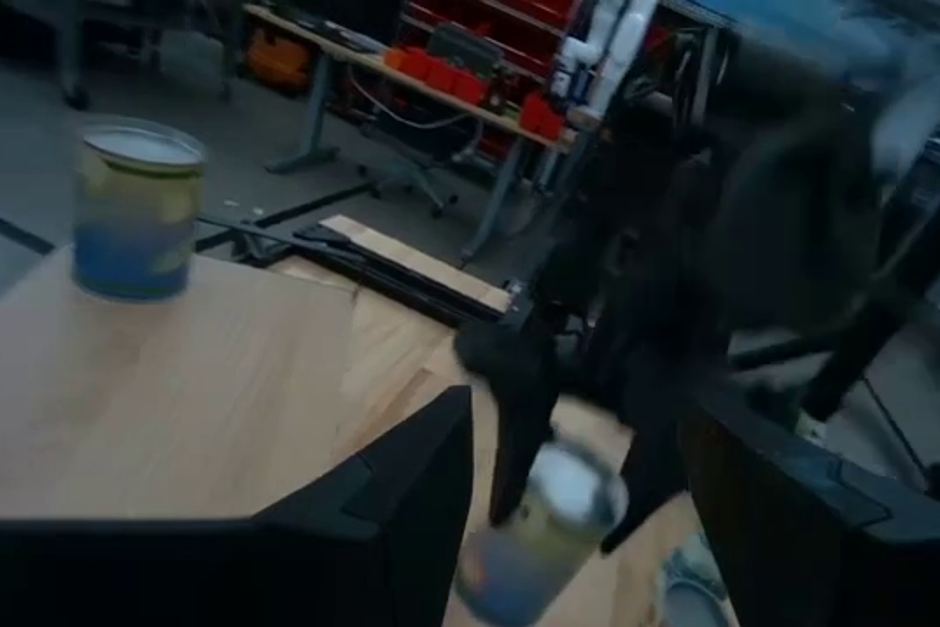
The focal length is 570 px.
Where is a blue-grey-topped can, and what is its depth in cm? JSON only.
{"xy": [140, 167], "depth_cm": 32.3}
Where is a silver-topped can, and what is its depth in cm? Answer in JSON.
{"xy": [522, 559], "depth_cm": 30.3}
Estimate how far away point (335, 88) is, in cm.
357.9
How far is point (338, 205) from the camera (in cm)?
325.9
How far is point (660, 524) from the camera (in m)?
0.616
